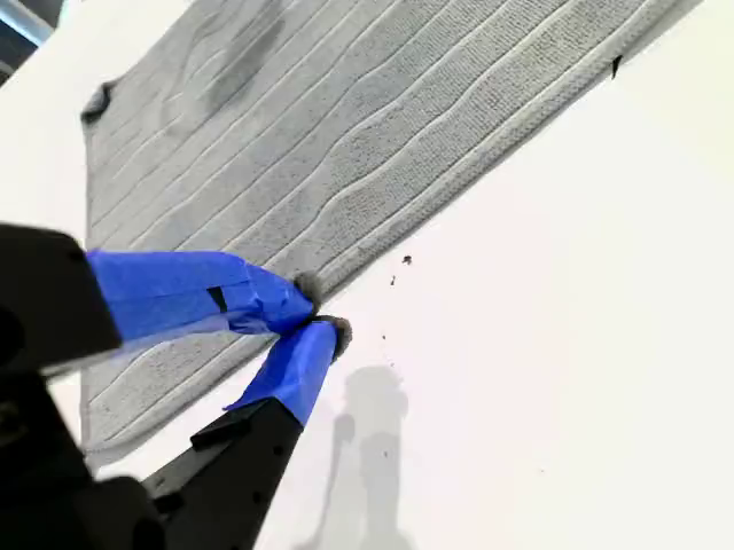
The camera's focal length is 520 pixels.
- Which is at a greater distance from the camera, pixel [123, 376] or pixel [475, 484]?
= pixel [123, 376]
- What's the z-distance of pixel [630, 292] from the camera in metres?
= 0.141
- Is pixel [401, 56] less than 0.1 m out from the lens? Yes or no?
= no
- how far away is pixel [514, 75] from the camera in this shot
In metres, please.
= 0.192
- Which is nearer to the camera, would you say: pixel [29, 91] or pixel [443, 191]?
= pixel [443, 191]
